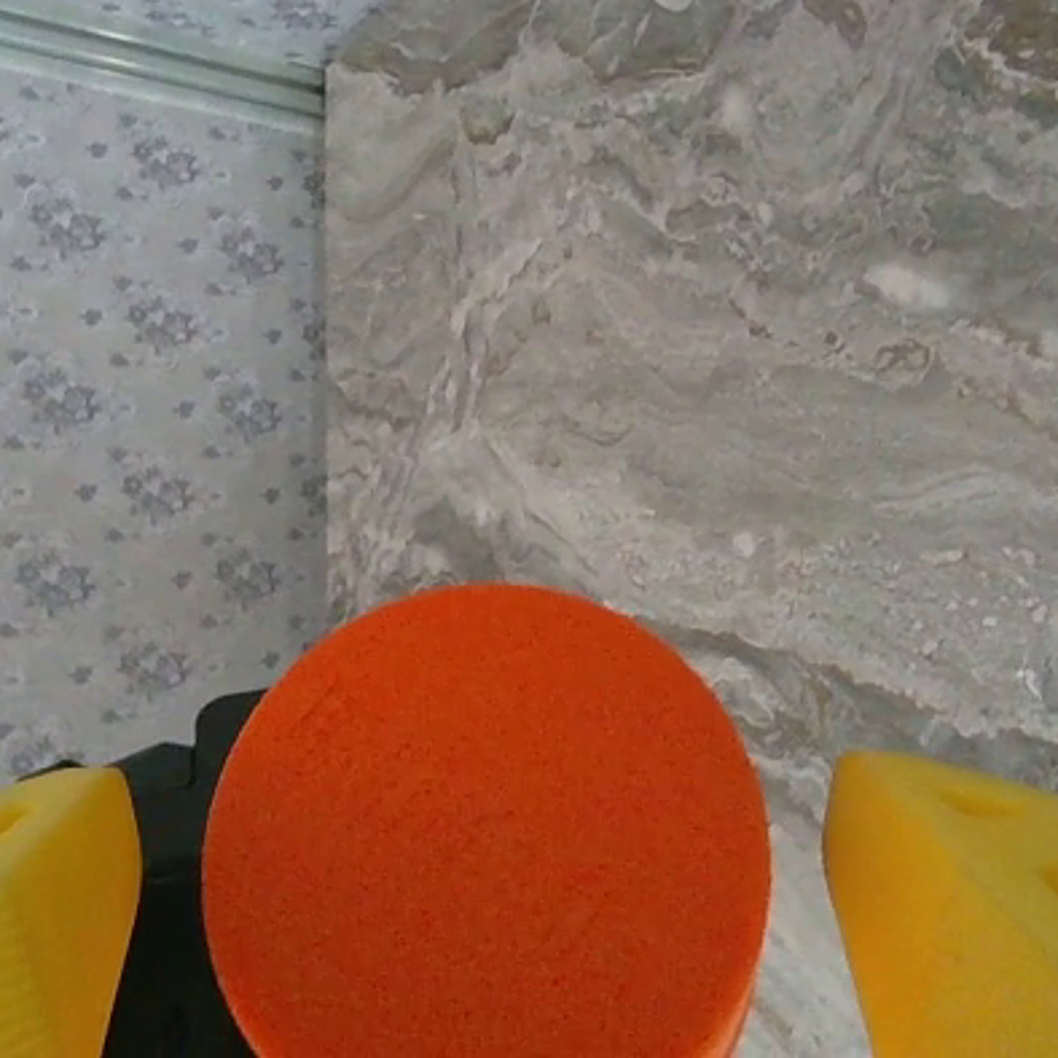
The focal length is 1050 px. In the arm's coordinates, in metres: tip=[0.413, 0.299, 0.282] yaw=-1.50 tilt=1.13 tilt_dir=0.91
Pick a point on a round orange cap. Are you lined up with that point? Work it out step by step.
Round orange cap: pixel (490, 831)
Going straight down, the gripper lands at: (480, 811)
Error right in the image ~ 0.002 m
Error up in the image ~ -0.001 m
Image right, in the arm's axes = (cos(yaw), sin(yaw)) = (cos(-1.50), sin(-1.50)) = (0.071, -0.997)
Image up, in the arm's axes = (-sin(yaw), cos(yaw)) = (0.997, 0.071)
Move = error right * image right + error up * image up = 0.002 * (0.071, -0.997) + (-0.001) * (0.997, 0.071) = (-0.001, -0.002) m
New position = tip + move = (0.413, 0.299) + (-0.001, -0.002) = (0.412, 0.297) m
Distance to move = sqrt((-0.001)**2 + (-0.002)**2) = 0.002 m
Lined up (within 0.02 m)? 0.002 < 0.02, so yes
